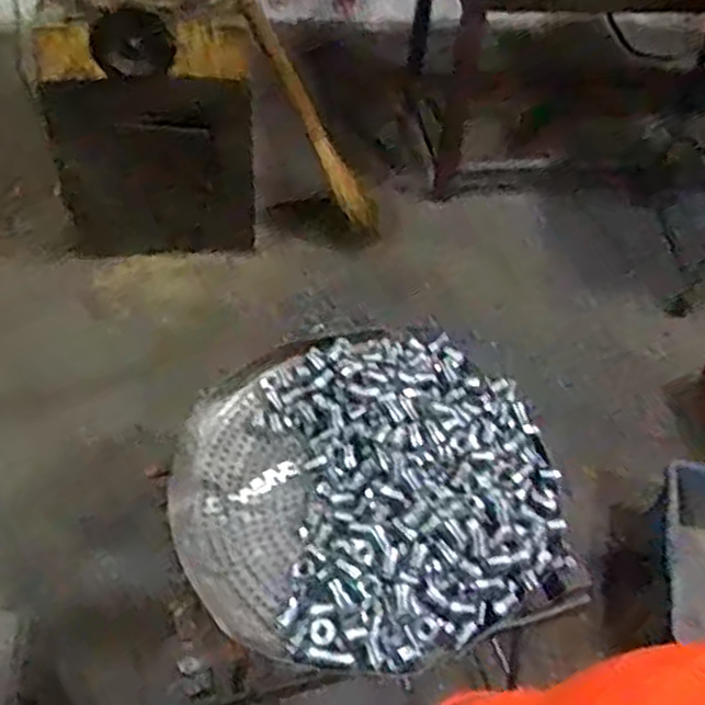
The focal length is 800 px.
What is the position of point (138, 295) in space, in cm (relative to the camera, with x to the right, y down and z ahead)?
(-49.6, -13.4, 186.8)

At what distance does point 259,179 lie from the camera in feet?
6.426

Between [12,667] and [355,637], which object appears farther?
[355,637]

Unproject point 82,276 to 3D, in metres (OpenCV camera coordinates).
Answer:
(-0.616, -0.174, 1.836)

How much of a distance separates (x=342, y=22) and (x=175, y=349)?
1446mm

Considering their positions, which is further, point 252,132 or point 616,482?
point 252,132

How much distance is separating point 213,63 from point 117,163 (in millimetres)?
435

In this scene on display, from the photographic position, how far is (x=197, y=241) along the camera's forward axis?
6.893ft

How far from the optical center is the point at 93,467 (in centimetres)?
178.6

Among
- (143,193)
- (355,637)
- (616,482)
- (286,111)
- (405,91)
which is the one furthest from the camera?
(405,91)

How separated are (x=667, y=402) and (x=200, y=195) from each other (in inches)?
49.23

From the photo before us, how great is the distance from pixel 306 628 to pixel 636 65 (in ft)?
5.936

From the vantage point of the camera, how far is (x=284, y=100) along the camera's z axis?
1785mm

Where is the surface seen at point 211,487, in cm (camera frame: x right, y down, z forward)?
(-14.8, 14.0, 85.5)

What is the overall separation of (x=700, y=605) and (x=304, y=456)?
103.1 cm

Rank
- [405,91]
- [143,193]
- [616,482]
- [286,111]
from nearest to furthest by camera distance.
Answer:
1. [616,482]
2. [286,111]
3. [143,193]
4. [405,91]

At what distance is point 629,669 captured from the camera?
319 mm

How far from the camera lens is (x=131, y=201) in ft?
6.729

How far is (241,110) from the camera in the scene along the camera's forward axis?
181.1cm

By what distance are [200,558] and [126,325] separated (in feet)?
3.817

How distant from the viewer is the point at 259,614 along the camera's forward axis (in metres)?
0.767

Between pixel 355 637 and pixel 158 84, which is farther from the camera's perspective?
pixel 158 84

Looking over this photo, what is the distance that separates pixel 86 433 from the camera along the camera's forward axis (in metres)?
1.793
